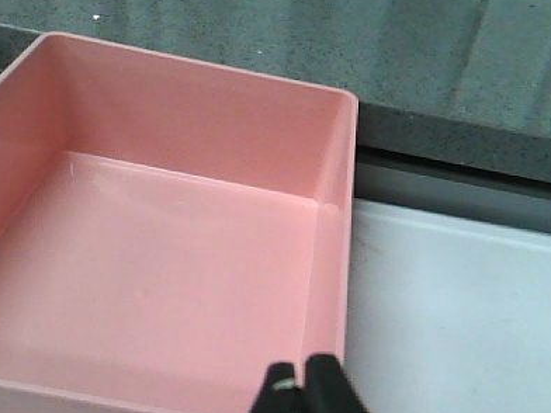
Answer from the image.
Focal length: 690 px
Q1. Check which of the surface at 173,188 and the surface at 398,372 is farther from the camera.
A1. surface at 173,188

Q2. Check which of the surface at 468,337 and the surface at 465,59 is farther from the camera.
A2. surface at 465,59

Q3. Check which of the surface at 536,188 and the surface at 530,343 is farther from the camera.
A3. surface at 536,188

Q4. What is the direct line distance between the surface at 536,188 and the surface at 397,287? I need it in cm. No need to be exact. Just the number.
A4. 17

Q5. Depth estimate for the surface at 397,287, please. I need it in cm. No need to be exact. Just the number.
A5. 52

